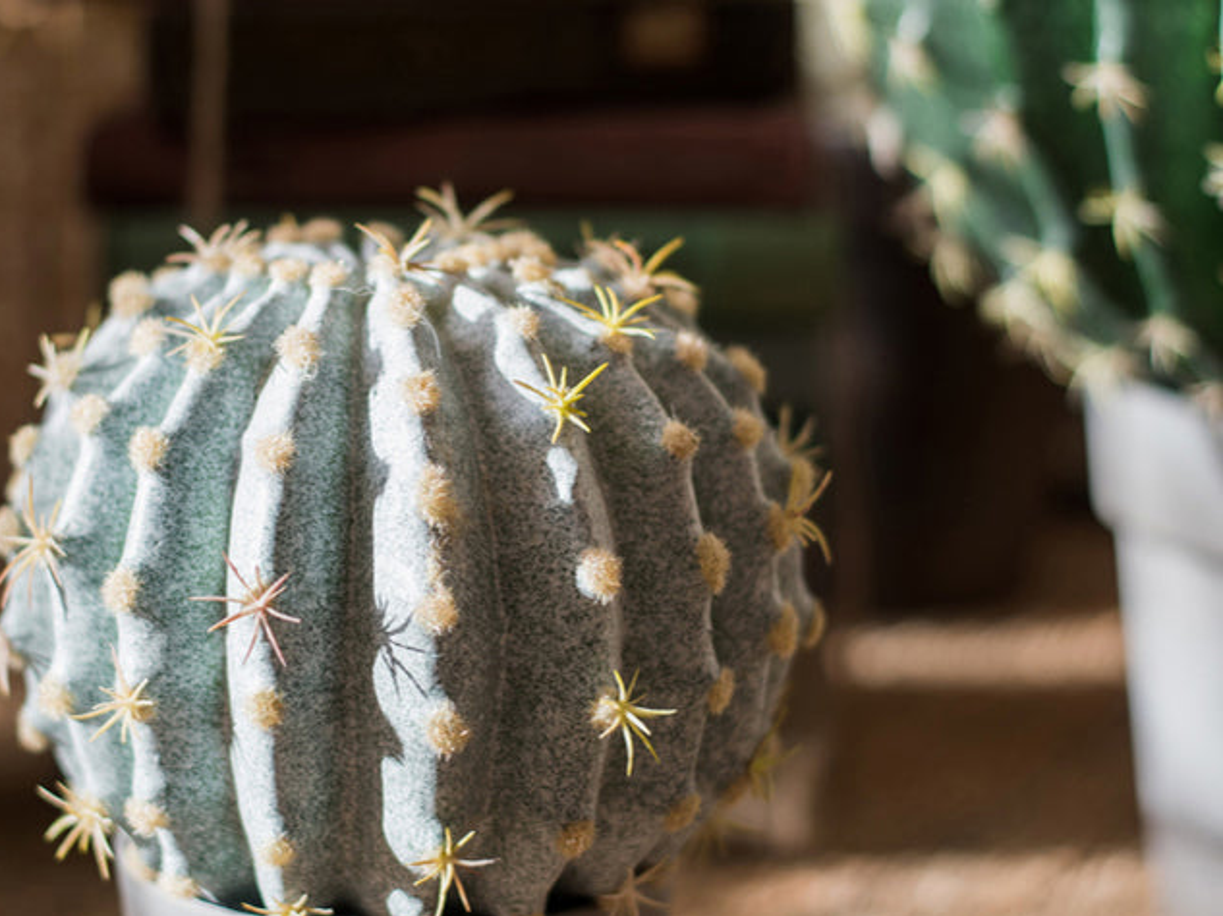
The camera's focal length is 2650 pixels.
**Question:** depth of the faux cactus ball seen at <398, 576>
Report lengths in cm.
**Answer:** 52.6 cm

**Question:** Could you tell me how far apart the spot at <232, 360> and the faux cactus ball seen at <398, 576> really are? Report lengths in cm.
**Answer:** 6.0 cm

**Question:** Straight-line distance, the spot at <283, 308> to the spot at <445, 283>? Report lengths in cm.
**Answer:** 3.5 cm

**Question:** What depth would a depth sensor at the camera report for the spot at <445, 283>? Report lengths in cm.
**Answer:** 56.6 cm

